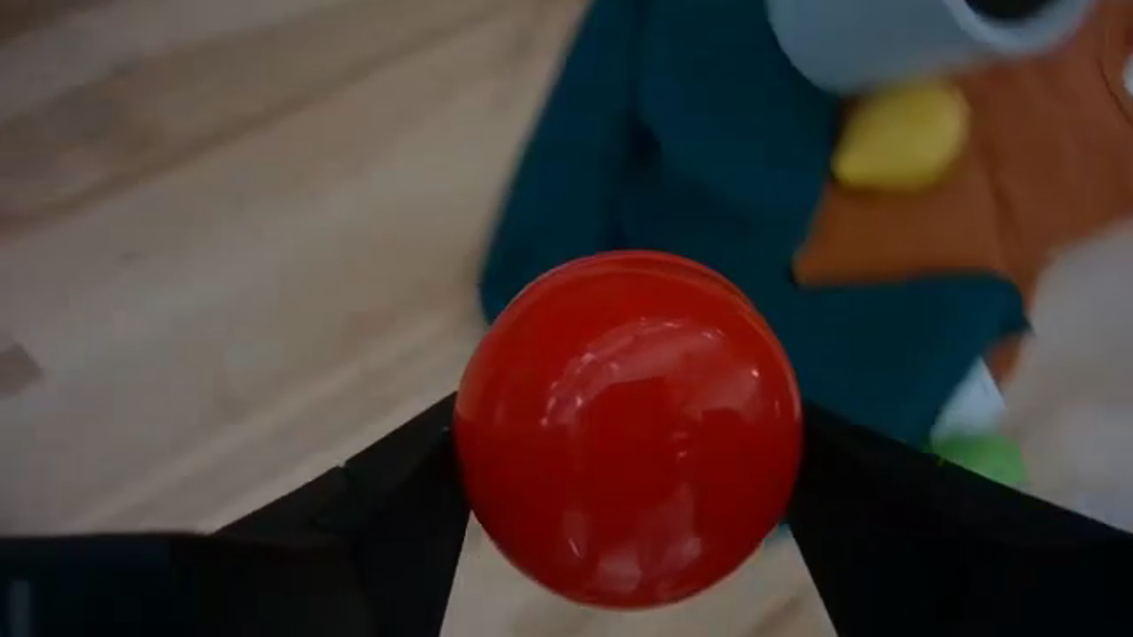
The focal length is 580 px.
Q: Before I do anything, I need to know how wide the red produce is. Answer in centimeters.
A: The real width of the red produce is roughly 5.1 cm.
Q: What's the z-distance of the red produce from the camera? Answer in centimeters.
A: The red produce appears at a camera distance of 7.6 cm.
